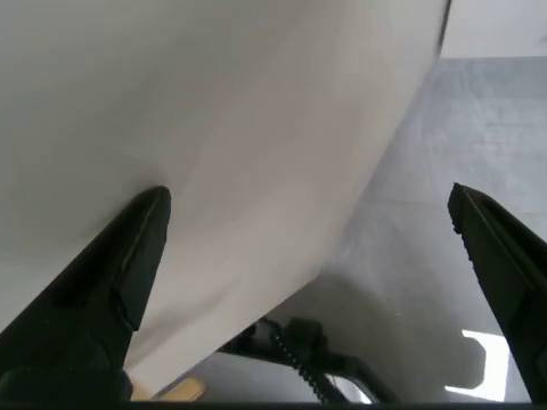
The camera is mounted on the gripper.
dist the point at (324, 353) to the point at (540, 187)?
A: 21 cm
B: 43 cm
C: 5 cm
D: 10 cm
B
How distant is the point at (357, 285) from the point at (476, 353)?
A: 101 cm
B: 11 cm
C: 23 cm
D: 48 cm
C
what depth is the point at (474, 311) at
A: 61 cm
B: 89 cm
A
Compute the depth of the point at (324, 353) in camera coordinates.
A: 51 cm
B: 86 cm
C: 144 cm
A
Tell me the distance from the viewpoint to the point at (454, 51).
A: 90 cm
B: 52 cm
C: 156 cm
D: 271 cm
B
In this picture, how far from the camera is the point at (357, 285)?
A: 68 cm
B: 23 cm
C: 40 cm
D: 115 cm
A
